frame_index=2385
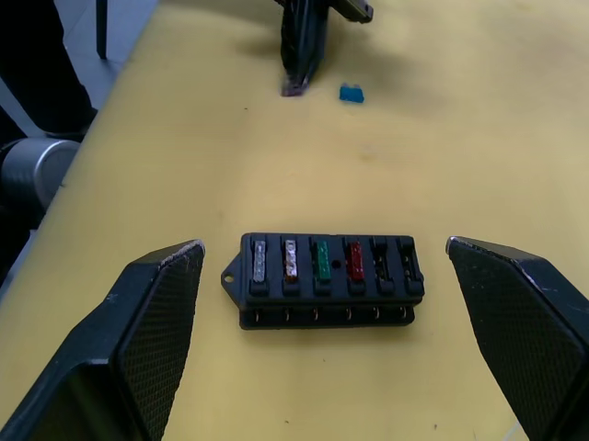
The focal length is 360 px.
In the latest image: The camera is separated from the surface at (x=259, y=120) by 9.9 inches.
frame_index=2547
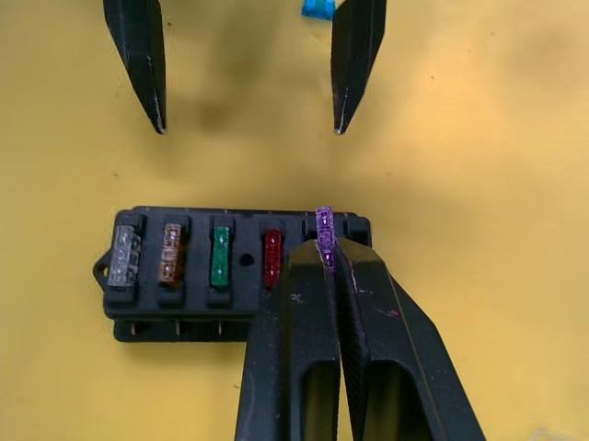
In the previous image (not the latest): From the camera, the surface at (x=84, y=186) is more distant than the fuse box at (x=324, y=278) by 1.6 inches.
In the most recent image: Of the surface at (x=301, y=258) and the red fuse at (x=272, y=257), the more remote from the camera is the red fuse at (x=272, y=257).
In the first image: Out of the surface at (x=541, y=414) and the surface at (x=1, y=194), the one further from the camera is the surface at (x=1, y=194).
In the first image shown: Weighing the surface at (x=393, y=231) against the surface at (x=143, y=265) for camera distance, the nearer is the surface at (x=143, y=265).
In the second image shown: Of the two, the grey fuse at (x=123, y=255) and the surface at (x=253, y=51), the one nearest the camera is the grey fuse at (x=123, y=255).
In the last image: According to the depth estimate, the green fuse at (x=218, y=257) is 4.5 inches from the camera.
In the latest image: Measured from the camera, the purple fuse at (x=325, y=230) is 4.1 inches away.
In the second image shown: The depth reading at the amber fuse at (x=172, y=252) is 4.5 inches.
